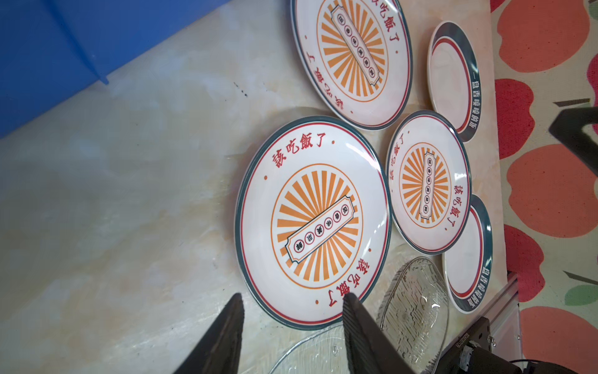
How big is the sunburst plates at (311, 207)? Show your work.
Real span ≈ 17.9 cm
Opposite edges: (305, 117), (320, 327)
Span in the image = √((320 - 305)² + (327 - 117)²) = 211 px
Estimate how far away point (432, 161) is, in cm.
30.7
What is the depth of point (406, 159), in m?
0.284
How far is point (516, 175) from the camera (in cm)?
50.2
